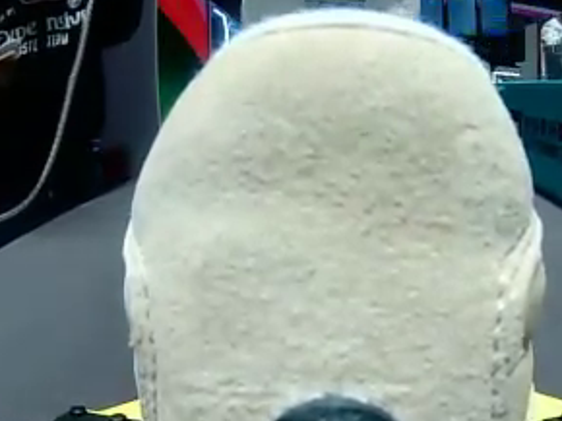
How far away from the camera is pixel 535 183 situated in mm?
444

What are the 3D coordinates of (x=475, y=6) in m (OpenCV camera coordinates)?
(2.824, -3.200, 5.225)

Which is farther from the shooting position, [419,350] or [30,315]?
[30,315]

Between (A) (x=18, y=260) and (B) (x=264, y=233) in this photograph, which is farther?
(A) (x=18, y=260)

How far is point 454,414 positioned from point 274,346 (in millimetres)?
28

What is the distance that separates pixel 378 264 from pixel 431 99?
26 mm

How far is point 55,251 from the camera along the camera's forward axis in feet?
1.135

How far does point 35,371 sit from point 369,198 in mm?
197

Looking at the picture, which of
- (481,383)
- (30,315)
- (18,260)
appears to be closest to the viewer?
(481,383)

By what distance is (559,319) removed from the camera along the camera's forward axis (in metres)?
0.176

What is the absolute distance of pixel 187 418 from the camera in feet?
0.182

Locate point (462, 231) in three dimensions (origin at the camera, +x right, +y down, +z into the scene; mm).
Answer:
(26, 3, 54)

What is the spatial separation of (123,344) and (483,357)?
0.618ft

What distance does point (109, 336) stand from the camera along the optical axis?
0.202m

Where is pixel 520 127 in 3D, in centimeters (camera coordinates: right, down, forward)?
(32.3, -12.2, 48.9)

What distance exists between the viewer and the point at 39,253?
0.343 meters

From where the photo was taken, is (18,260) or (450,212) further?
(18,260)

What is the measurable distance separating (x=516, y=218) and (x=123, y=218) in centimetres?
43.2

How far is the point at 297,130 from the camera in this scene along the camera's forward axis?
58mm

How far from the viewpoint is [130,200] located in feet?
1.680

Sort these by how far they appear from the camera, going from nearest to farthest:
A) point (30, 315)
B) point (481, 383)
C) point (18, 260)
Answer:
point (481, 383) < point (30, 315) < point (18, 260)

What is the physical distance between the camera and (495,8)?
512.9 centimetres

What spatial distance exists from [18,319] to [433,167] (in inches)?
10.52
